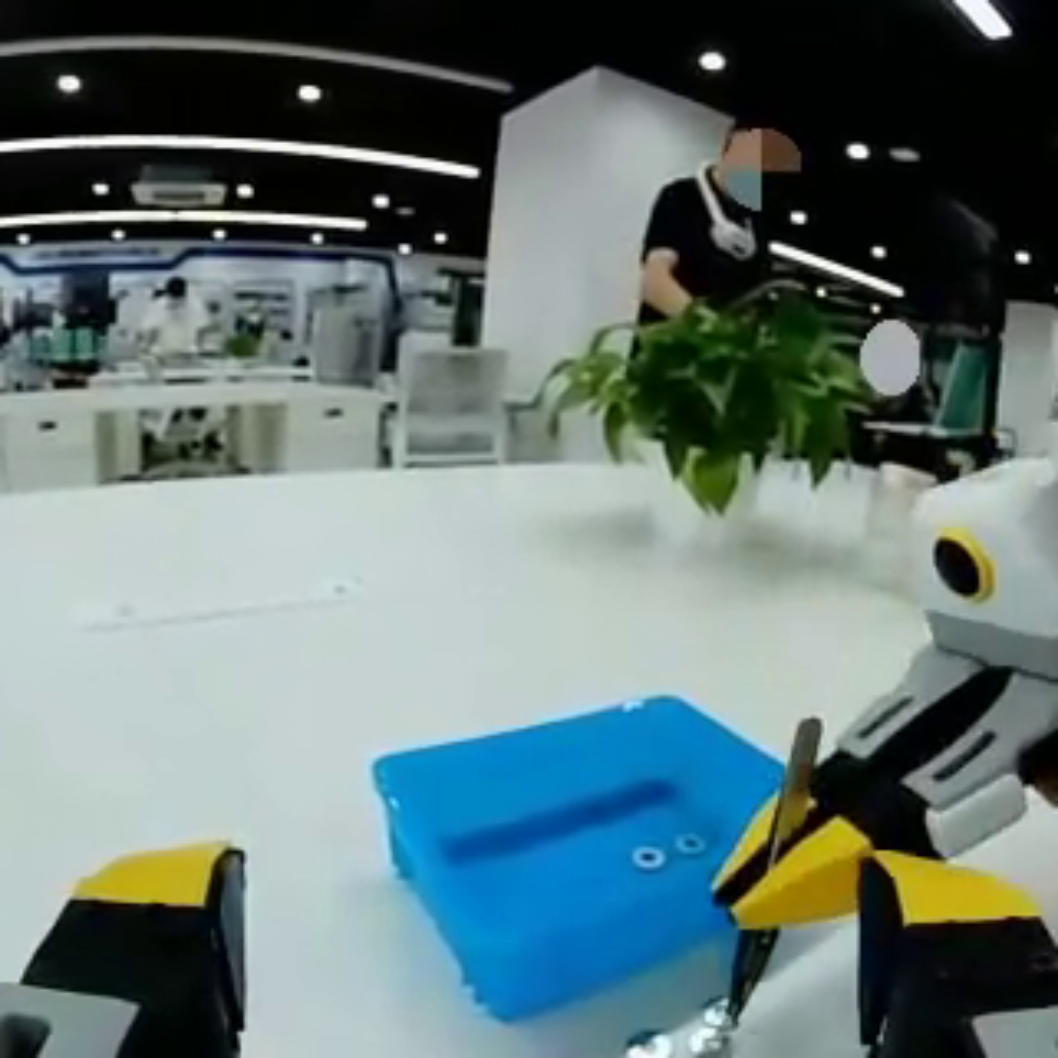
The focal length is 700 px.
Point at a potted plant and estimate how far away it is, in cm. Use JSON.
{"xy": [736, 387], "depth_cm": 73.0}
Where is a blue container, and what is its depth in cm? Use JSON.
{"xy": [561, 848], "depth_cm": 30.4}
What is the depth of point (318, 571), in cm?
66.0
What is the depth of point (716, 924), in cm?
25.1
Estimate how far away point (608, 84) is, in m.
2.95
